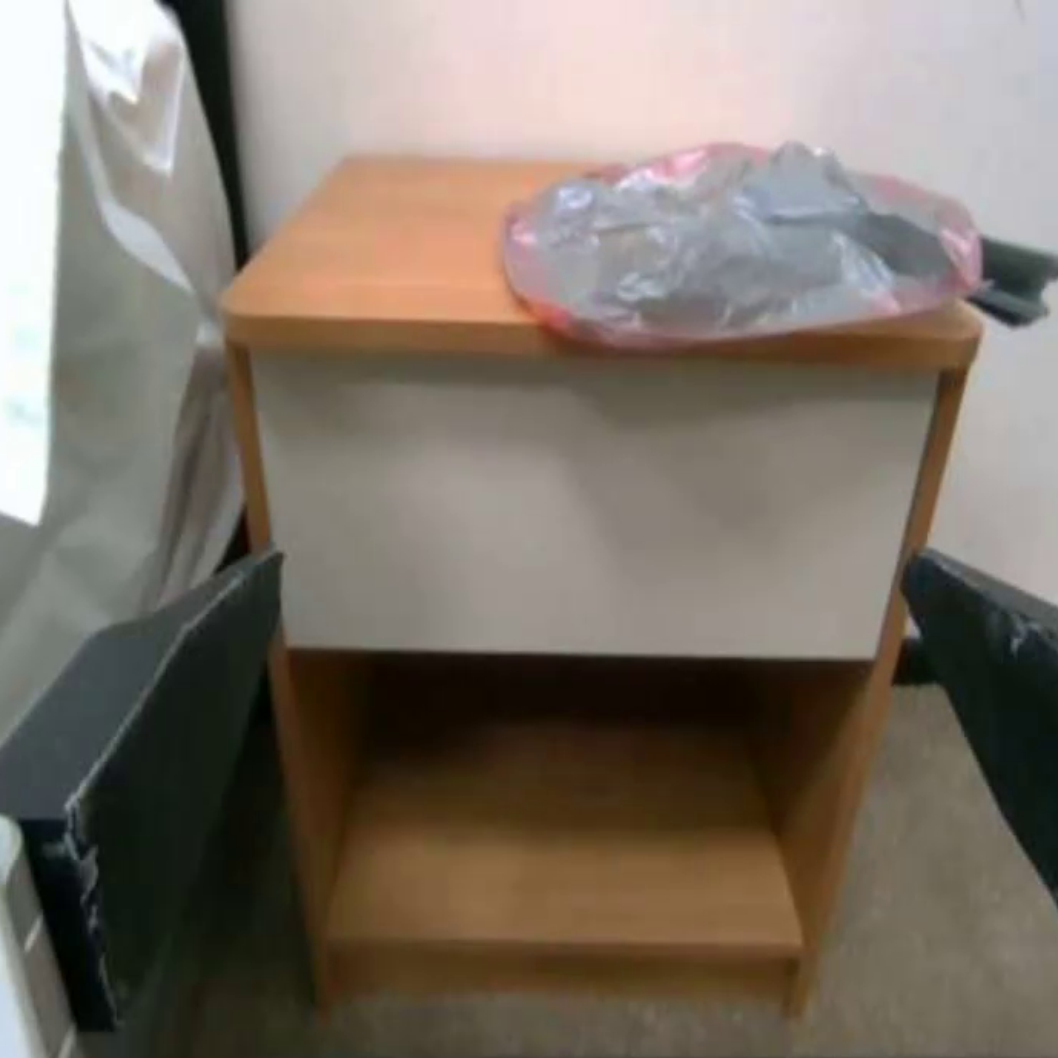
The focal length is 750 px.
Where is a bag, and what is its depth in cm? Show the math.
Location: (737, 247)
Endpoints: (504, 265), (969, 218)
Apparent size = √((969 − 504)² + (265 − 218)²) = 467 px
Actual size ≈ 23.5 cm
Distance from the camera = focal length × actual size ÷ apparent size = 750 × 23.5 ÷ 467 = 37.7 cm
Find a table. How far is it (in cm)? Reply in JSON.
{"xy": [401, 247], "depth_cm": 44.9}
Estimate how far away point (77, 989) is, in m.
0.077
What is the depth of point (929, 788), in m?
0.777
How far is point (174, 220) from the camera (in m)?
0.458
